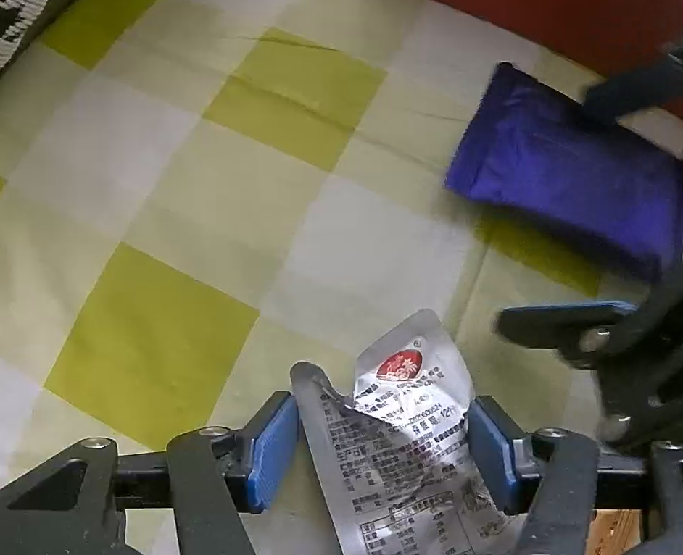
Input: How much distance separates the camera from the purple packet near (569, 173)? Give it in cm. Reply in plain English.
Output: The camera is separated from the purple packet near (569, 173) by 19.3 cm.
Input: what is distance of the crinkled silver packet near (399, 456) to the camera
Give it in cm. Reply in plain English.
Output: In camera coordinates, the crinkled silver packet near (399, 456) has a depth of 14.0 cm.
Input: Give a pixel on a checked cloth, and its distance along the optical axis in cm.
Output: (155, 201), 18.5 cm
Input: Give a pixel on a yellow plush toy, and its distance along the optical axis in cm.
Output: This image doesn't seem to have a yellow plush toy in it.
